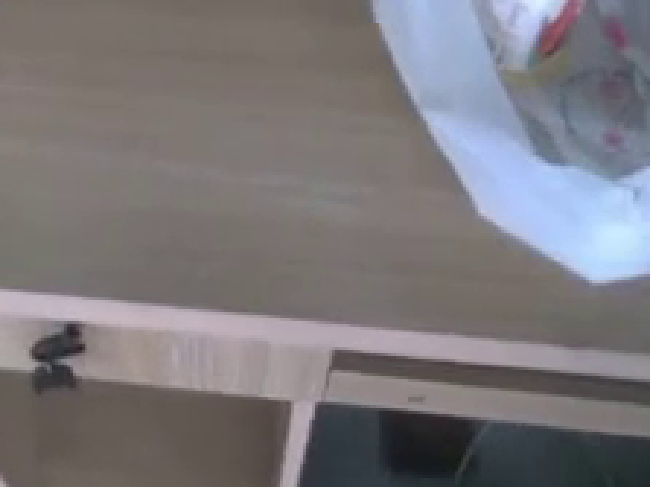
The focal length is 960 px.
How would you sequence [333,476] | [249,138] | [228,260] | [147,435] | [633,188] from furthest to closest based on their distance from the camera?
[333,476], [147,435], [249,138], [228,260], [633,188]

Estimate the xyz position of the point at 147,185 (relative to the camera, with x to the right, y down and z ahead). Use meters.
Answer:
(-0.093, -0.030, 0.492)

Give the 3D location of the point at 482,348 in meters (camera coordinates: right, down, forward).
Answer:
(0.071, 0.049, 0.472)

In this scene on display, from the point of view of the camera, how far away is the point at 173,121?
0.516 m

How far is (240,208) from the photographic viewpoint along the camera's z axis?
0.491m

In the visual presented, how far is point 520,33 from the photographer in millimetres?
518

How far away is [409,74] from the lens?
462 millimetres

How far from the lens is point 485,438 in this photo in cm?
116.3

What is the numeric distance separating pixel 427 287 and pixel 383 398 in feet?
0.415

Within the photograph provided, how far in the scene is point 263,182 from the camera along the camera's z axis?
1.645ft

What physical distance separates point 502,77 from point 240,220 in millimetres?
167

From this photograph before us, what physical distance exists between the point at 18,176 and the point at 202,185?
0.095 meters

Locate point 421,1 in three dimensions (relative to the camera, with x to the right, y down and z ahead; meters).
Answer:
(0.043, -0.114, 0.464)

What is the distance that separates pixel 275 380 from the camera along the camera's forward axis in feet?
1.866

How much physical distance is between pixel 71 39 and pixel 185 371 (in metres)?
0.202

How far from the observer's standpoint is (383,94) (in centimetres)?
54.0

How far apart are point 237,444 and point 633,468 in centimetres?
46.3

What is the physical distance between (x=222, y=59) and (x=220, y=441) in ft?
1.855

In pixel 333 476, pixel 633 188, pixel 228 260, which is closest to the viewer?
pixel 633 188

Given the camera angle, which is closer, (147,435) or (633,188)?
(633,188)

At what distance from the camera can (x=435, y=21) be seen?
1.525ft

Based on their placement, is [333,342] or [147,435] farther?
[147,435]
